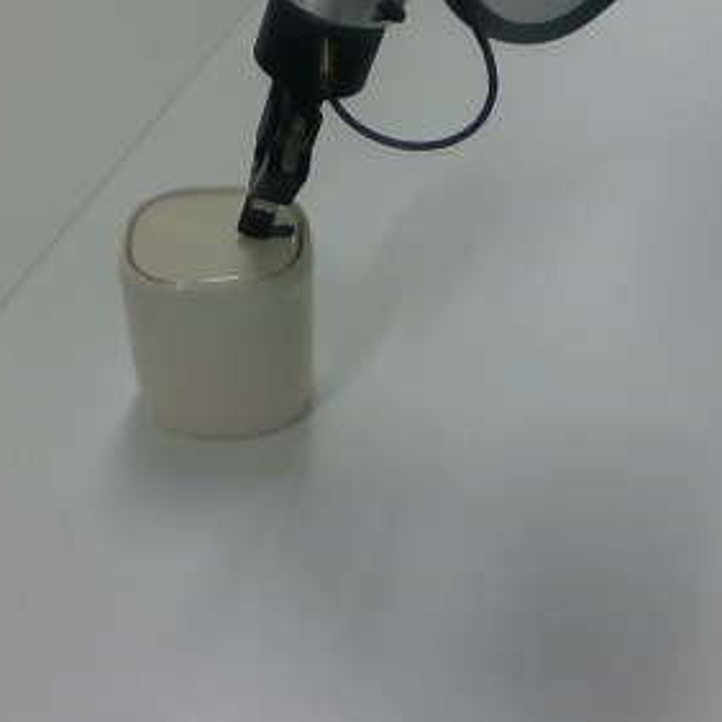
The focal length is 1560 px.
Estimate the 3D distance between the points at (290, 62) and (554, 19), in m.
0.190
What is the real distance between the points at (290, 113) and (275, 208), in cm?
9.5
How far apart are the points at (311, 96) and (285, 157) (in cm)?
4.0
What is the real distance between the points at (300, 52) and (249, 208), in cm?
13.7
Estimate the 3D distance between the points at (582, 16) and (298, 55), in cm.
19.0
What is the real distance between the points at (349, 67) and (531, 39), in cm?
14.2
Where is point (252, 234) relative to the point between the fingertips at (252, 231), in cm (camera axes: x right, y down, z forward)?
0.0, 0.2, -1.3
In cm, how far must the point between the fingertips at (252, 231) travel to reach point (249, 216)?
2.3
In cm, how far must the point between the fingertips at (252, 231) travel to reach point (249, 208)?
2.4
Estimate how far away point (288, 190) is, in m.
0.976
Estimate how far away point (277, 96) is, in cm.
100.1
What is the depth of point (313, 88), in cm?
94.6
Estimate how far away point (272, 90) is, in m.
0.999
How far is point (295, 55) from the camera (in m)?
0.937
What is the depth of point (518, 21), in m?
0.807
